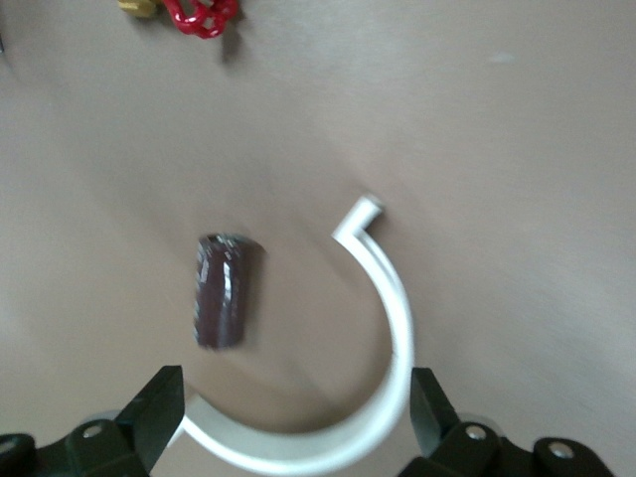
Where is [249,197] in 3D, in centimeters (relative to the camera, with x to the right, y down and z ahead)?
(-4.1, -2.6, 22.4)

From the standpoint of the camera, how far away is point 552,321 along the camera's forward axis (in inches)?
7.84

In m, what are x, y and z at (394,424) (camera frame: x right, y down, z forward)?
(0.043, 0.109, 0.228)

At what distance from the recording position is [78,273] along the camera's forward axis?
261mm

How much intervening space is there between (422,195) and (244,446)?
0.184m

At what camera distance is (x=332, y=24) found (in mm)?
197

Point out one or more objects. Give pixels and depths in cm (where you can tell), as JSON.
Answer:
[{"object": "white ring", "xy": [401, 331]}, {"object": "dark cylindrical capacitor", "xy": [224, 290], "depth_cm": 21.1}]

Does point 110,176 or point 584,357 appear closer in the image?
point 584,357

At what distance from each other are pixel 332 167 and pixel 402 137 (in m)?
0.040

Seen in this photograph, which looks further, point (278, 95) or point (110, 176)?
point (110, 176)

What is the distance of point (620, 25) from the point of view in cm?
17.0

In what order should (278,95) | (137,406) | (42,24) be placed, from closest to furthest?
(137,406), (278,95), (42,24)

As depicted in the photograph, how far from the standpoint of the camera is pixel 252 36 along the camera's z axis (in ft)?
0.678

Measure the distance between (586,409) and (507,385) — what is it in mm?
41

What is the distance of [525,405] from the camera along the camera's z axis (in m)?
0.210

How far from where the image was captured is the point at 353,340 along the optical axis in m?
0.225

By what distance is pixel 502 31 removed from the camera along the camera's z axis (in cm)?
18.0

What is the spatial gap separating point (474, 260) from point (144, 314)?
0.683ft
